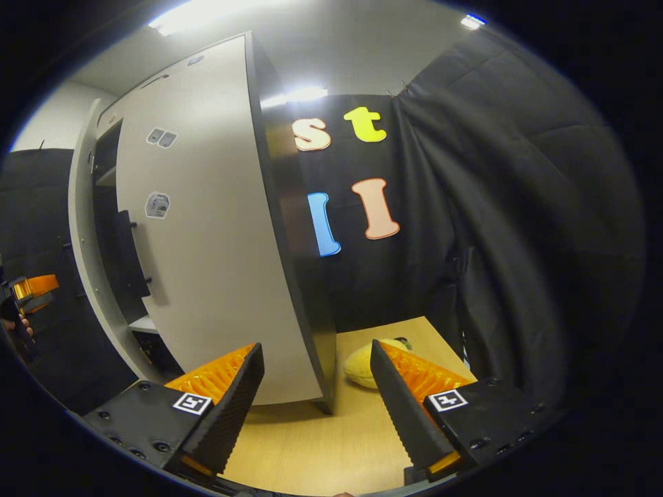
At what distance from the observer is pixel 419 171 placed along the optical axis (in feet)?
3.183

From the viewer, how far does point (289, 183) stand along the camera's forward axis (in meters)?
0.374

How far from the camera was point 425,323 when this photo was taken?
2.534 ft

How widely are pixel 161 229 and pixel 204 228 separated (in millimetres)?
83

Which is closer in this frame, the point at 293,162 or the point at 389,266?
the point at 293,162

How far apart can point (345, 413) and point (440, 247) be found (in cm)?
82.2

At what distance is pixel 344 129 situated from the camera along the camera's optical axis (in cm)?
96.7

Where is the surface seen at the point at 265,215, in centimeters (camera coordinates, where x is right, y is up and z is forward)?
(-8.6, 4.9, 27.7)

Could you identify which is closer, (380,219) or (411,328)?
(411,328)

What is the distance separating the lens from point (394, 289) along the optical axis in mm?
986

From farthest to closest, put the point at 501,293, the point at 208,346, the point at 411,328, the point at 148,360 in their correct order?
1. the point at 411,328
2. the point at 501,293
3. the point at 148,360
4. the point at 208,346

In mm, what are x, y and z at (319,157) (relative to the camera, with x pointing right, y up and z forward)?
(-48, 466, 912)

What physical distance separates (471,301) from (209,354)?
93.4 cm

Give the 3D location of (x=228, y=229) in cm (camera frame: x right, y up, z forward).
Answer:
(-13.9, 3.0, 27.6)

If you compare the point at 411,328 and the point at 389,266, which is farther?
the point at 389,266

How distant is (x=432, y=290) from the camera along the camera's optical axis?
94.5 cm

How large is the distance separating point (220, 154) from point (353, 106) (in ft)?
3.626

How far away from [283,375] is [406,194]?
0.980m

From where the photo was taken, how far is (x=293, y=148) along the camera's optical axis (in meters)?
0.493

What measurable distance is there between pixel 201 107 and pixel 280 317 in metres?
0.404

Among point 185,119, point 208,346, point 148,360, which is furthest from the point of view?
point 148,360

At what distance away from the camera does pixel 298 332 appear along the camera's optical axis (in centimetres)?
30.9

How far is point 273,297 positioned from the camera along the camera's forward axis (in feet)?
0.968
